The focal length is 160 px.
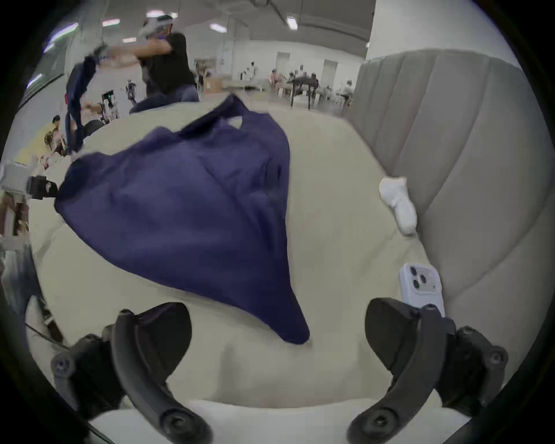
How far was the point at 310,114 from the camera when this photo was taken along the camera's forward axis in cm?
70.6

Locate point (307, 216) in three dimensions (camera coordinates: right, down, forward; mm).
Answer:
(43, -9, 230)

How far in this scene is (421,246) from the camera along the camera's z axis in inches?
8.27

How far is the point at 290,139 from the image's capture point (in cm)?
41.3

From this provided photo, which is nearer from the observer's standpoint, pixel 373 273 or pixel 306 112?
pixel 373 273

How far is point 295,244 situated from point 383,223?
0.157 m

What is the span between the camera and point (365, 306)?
0.506 feet

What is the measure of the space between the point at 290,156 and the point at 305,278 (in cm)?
25.7

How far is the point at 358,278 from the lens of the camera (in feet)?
0.577

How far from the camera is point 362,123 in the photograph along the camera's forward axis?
0.521 metres

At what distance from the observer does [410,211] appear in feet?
0.717

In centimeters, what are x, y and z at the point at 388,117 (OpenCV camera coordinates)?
(31.2, -29.4, 33.0)

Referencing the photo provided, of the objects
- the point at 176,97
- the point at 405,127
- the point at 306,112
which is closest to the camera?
the point at 405,127

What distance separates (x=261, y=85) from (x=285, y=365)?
8.754 meters

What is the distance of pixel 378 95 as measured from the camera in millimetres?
367

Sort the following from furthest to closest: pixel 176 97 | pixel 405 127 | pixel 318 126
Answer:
pixel 176 97, pixel 318 126, pixel 405 127

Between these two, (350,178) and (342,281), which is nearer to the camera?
(342,281)

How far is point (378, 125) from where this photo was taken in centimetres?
39.4

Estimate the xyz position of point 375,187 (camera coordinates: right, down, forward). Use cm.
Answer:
(20.4, -7.3, 29.9)

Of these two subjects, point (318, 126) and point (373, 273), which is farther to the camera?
point (318, 126)

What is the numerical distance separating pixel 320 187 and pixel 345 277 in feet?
0.528

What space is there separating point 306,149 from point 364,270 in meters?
0.311

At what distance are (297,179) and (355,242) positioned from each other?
149 millimetres
